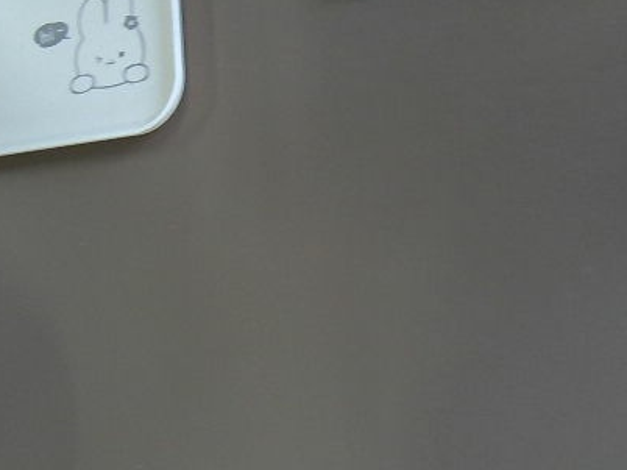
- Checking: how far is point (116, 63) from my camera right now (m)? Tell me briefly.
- 0.454 m from the camera.
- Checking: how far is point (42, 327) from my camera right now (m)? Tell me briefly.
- 0.463 m from the camera.
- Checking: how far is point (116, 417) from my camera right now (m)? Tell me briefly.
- 0.439 m from the camera.
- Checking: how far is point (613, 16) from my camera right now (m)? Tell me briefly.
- 0.358 m from the camera.
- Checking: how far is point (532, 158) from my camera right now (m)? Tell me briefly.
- 0.366 m from the camera.
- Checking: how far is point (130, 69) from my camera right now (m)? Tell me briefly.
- 0.451 m from the camera.
